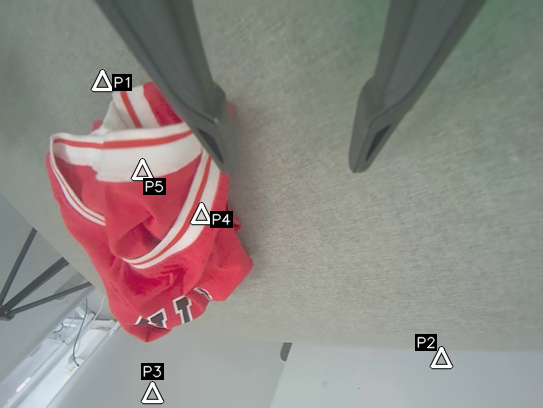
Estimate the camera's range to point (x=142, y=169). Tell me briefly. I'd estimate 14.0 cm.
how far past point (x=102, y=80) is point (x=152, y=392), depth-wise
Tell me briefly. Around 60.7 cm deeper.
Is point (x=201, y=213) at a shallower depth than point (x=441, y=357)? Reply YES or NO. YES
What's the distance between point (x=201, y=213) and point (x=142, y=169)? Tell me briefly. It comes to 3.6 cm.
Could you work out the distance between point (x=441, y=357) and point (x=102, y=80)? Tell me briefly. approx 53.5 cm
